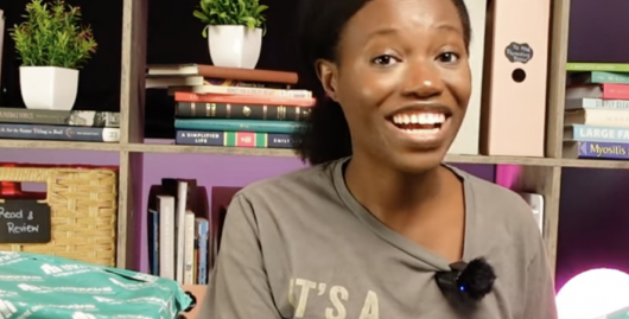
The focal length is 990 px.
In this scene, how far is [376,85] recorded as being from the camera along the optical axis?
1.21m

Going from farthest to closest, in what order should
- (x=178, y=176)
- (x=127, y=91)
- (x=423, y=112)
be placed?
(x=178, y=176) > (x=127, y=91) > (x=423, y=112)

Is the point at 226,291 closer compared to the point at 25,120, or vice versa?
the point at 226,291

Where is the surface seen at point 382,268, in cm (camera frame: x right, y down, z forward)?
(9, 14, 126)

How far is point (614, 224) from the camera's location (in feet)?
8.55

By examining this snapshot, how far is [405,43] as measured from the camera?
122 centimetres

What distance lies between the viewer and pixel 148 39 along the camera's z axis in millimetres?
3084

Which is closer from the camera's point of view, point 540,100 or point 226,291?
point 226,291

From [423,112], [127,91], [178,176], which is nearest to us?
[423,112]

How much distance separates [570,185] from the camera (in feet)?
8.52

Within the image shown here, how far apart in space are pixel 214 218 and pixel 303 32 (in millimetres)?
875

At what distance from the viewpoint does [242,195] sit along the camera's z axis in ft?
4.46

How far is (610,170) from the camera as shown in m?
2.59

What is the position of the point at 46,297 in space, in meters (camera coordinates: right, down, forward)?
(-0.18, 0.10, 0.71)

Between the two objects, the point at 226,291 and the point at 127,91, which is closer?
the point at 226,291

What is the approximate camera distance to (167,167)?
10.7 ft

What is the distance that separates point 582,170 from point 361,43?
4.84 feet

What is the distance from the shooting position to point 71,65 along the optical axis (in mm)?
2191

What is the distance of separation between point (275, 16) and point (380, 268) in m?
1.91

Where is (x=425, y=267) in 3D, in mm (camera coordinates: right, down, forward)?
(142, 138, 1257)

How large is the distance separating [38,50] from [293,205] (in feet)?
3.37

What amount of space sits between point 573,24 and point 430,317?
1695mm

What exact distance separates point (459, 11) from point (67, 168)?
1.05m
